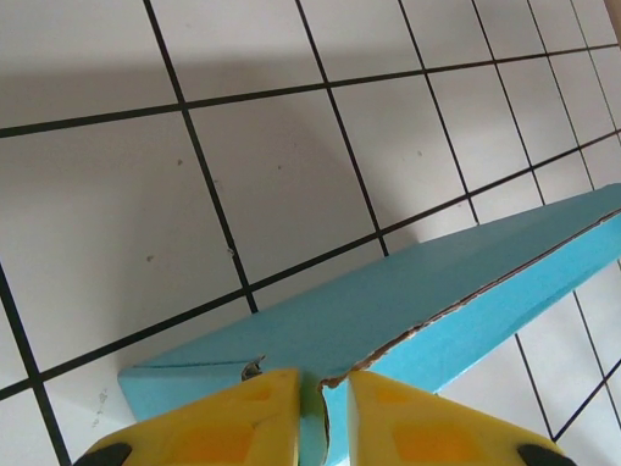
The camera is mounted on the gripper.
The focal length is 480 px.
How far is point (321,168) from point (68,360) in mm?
around 167 mm
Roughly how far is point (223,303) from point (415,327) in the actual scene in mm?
around 148 mm
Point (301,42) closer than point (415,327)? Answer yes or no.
no
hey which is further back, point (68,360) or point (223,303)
point (223,303)
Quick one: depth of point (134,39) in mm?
around 238 mm
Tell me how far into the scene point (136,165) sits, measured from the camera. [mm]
around 228 mm
